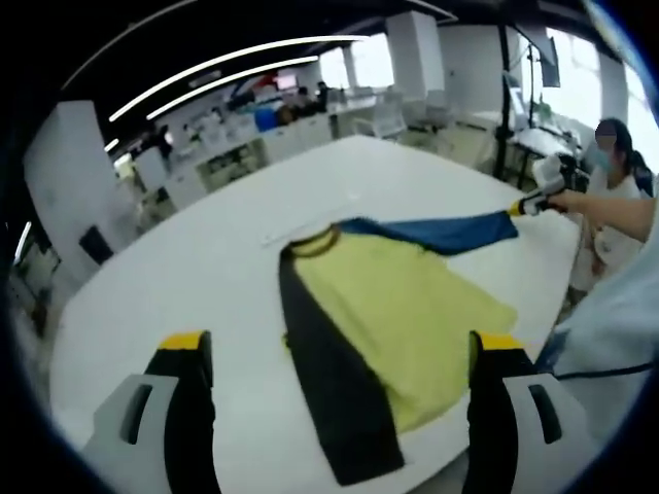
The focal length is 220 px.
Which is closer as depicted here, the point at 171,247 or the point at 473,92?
the point at 171,247

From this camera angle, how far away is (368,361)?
0.908ft

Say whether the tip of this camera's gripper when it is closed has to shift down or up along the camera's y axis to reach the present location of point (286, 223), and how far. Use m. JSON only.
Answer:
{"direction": "up", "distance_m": 0.097}

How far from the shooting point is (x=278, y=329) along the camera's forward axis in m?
0.34

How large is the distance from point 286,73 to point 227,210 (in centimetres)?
685.9

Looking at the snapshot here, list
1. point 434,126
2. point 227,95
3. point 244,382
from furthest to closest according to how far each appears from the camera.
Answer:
point 227,95
point 434,126
point 244,382

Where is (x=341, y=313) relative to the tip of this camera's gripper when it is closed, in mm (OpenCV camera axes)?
(8, 70, 225)

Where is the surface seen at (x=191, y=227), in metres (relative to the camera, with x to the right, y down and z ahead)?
(-0.562, -0.049, 0.699)

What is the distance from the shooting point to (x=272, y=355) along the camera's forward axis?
1.006 feet

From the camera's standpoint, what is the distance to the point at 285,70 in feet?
16.85

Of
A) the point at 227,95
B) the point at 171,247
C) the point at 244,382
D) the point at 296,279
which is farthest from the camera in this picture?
the point at 227,95

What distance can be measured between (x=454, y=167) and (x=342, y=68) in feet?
21.73

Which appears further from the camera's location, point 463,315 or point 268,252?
point 268,252

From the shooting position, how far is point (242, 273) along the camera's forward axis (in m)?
0.47

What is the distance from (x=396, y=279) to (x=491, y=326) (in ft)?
0.63

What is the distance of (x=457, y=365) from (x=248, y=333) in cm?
34.5

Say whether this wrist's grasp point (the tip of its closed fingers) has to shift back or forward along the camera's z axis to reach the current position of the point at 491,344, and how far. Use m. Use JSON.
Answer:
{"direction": "back", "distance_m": 0.043}

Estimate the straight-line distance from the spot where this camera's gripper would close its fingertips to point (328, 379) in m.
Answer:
0.18

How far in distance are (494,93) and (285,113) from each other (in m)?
4.07

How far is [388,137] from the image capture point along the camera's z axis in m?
2.16

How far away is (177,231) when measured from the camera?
707mm

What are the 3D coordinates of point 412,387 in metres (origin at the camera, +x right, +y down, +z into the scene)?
(0.100, 0.197, 0.233)

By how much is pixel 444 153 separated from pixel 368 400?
3216 mm

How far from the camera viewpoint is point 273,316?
1.202ft

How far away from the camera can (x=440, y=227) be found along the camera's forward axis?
458 mm

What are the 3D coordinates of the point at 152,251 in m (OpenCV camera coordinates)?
(-0.739, 0.044, 0.639)

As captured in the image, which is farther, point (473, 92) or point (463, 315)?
point (473, 92)
